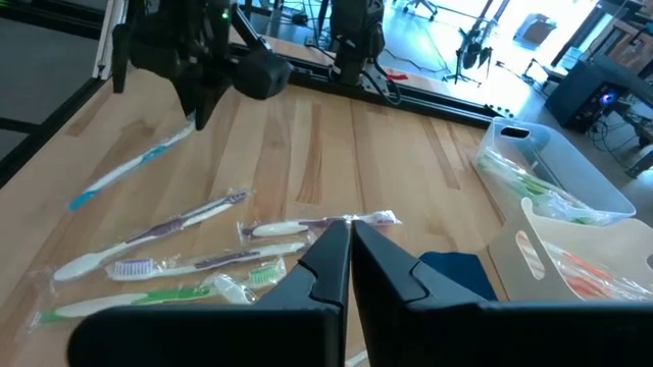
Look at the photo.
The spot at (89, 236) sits 0.30 meters from the camera.
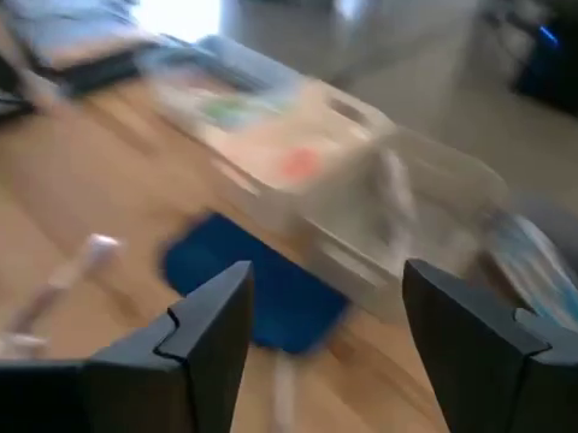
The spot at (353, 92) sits 2.33 meters from the camera.
